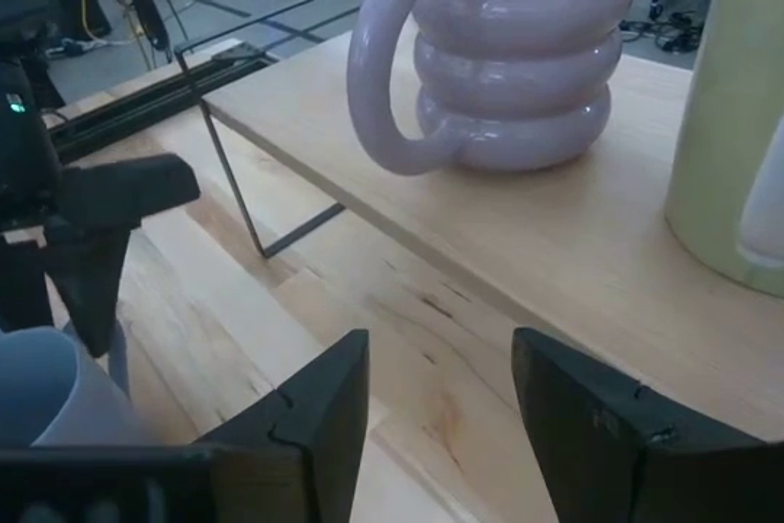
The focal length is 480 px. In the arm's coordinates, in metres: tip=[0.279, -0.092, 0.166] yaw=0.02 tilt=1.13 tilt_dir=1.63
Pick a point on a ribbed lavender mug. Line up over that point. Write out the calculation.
Ribbed lavender mug: pixel (516, 57)
Where the gripper would land: (444, 426)
Offset right in the image ≈ 0.036 m
Offset up in the image ≈ 0.116 m
Image right, in the arm's axes = (cos(yaw), sin(yaw)) = (cos(0.02), sin(0.02)) = (1.000, 0.020)
Image up, in the arm's axes = (-sin(yaw), cos(yaw)) = (-0.020, 1.000)
Move = offset right · image right + offset up · image up = 0.036 · (1.000, 0.020) + 0.116 · (-0.020, 1.000) = (0.034, 0.117) m
New position = tip + move = (0.279, -0.092) + (0.034, 0.117) = (0.313, 0.025) m
Distance to move = √(0.034² + 0.117²) = 0.122 m
Lined up before the move (within 0.02 m)? 0.122 ≥ 0.02, so no
